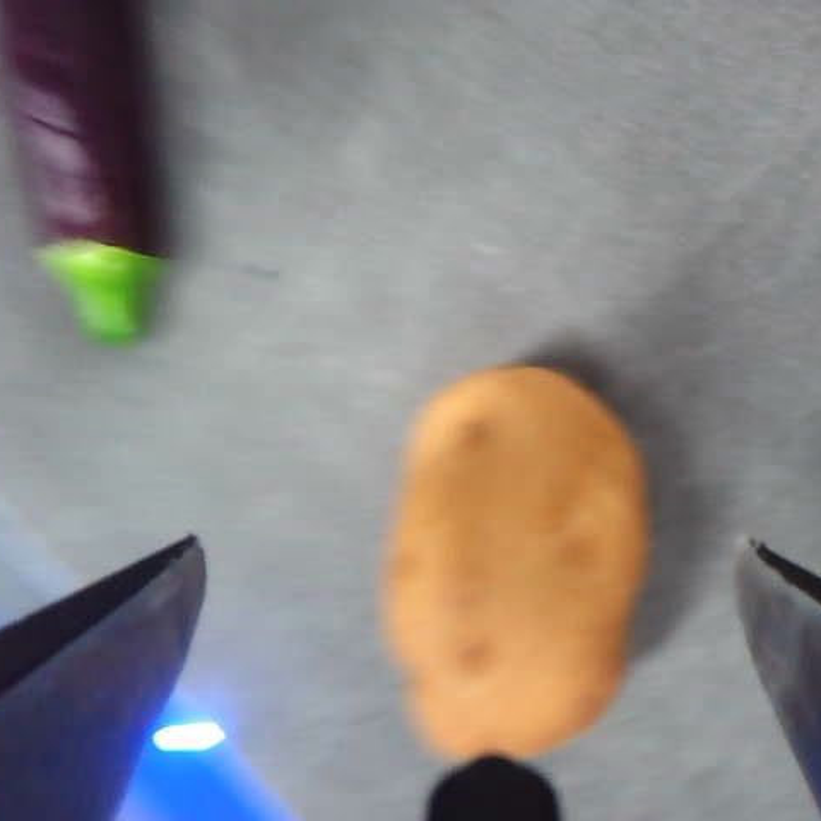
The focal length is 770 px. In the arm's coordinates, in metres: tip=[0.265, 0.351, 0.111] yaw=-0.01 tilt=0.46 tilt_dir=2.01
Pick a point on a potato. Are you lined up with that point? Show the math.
Potato: pixel (517, 555)
Where the gripper would land: (530, 553)
Offset right in the image ~ -0.003 m
Offset up in the image ~ -0.001 m
Image right, in the arm's axes = (cos(yaw), sin(yaw)) = (cos(-0.01), sin(-0.01)) = (1.000, -0.010)
Image up, in the arm's axes = (-sin(yaw), cos(yaw)) = (0.010, 1.000)
Move = offset right * image right + offset up * image up = -0.003 * (1.000, -0.010) + (-0.001) * (0.010, 1.000) = (-0.003, -0.001) m
Goal = tip + move = (0.265, 0.351) + (-0.003, -0.001) = (0.262, 0.350) m
Distance to move = sqrt((-0.003)**2 + (-0.001)**2) = 0.003 m
Lined up (within 0.02 m)? 0.003 < 0.02, so yes
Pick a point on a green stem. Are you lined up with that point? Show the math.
Green stem: pixel (108, 288)
Where the gripper would land: (530, 553)
Offset right in the image ~ -0.135 m
Offset up in the image ~ 0.069 m
Image right, in the arm's axes = (cos(yaw), sin(yaw)) = (cos(-0.01), sin(-0.01)) = (1.000, -0.010)
Image up, in the arm's axes = (-sin(yaw), cos(yaw)) = (0.010, 1.000)
Move = offset right * image right + offset up * image up = -0.135 * (1.000, -0.010) + 0.069 * (0.010, 1.000) = (-0.134, 0.070) m
Goal = tip + move = (0.265, 0.351) + (-0.134, 0.070) = (0.131, 0.421) m
Distance to move = sqrt((-0.134)**2 + 0.070**2) = 0.151 m
Lined up (within 0.02 m)? 0.151 >= 0.02, so no
